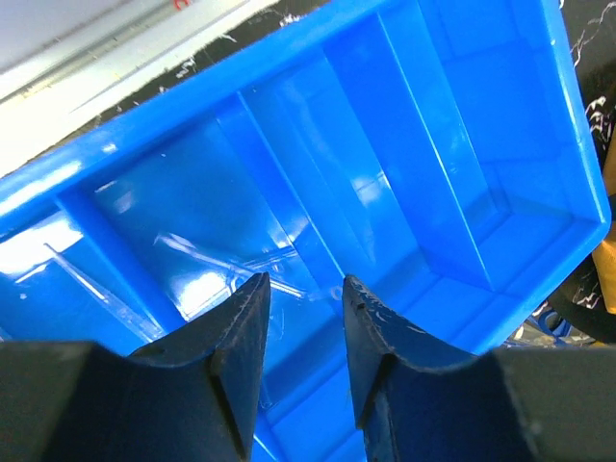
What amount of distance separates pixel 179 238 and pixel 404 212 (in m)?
0.155

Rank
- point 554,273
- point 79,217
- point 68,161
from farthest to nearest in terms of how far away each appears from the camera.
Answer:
1. point 554,273
2. point 79,217
3. point 68,161

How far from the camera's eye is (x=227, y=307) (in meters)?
0.105

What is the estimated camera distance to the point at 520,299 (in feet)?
0.729

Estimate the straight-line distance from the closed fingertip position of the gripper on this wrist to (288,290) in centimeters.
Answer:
9.9

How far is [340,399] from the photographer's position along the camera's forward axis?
22.9 cm

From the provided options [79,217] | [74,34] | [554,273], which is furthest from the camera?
[554,273]

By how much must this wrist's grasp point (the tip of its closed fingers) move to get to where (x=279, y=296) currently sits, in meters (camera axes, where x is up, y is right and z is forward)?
(-0.021, -0.017, 0.095)

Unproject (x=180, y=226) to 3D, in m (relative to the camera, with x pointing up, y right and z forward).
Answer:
(0.004, -0.073, 0.213)

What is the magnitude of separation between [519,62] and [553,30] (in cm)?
2.3

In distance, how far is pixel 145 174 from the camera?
20.2cm

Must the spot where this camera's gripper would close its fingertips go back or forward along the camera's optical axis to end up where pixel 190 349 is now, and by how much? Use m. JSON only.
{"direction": "back", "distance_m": 0.074}

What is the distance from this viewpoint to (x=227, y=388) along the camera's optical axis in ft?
0.248

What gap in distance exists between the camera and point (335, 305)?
26.0 cm

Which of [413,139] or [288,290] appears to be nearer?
[413,139]

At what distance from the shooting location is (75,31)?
192 millimetres

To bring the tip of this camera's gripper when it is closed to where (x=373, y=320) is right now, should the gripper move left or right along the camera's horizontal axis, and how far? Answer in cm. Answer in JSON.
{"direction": "right", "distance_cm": 1.8}

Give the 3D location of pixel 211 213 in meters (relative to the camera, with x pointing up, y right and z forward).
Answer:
(0.012, -0.057, 0.219)

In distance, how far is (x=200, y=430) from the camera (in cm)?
6.2

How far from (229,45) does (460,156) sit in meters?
0.185

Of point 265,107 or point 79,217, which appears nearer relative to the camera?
point 79,217

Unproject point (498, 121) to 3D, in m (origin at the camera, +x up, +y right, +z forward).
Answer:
(0.078, 0.131, 0.258)

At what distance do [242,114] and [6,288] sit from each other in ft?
0.491

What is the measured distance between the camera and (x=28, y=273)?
18.7cm

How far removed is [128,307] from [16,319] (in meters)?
0.052

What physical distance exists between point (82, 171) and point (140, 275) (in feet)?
0.269

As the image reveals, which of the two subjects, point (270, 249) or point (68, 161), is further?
point (270, 249)
